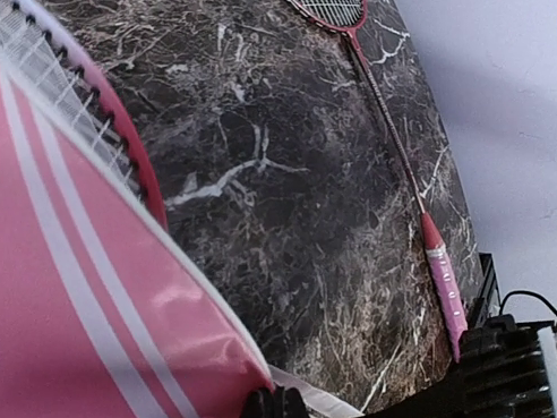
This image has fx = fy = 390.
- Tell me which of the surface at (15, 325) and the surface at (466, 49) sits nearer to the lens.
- The surface at (15, 325)
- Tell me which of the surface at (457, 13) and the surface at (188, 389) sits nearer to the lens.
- The surface at (188, 389)
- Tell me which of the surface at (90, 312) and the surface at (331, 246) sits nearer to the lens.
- The surface at (90, 312)
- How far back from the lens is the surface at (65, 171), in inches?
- Approx. 4.2 inches
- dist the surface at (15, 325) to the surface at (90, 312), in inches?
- Approx. 1.3 inches
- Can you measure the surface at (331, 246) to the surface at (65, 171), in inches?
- Approx. 8.4 inches
